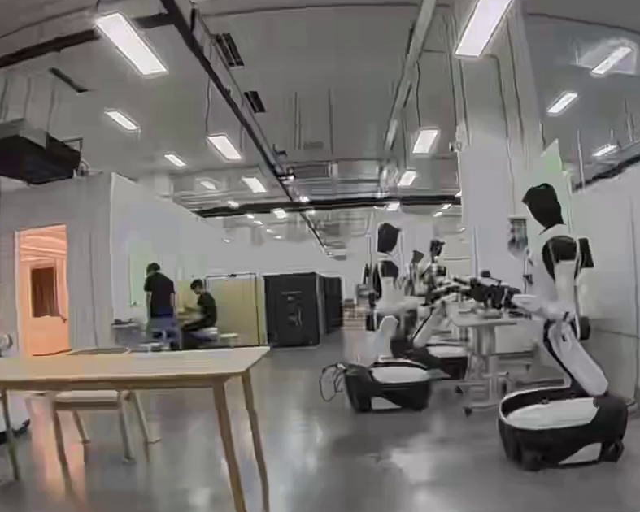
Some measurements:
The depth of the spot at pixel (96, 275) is 6.6 m.
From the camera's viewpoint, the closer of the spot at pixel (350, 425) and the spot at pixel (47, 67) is the spot at pixel (350, 425).
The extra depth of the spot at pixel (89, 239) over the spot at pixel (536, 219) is 4.0 m.
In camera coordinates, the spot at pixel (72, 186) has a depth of 6.7 m.
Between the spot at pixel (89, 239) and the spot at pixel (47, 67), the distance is 3.4 m.
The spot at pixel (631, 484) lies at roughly 1.7 m from the camera.
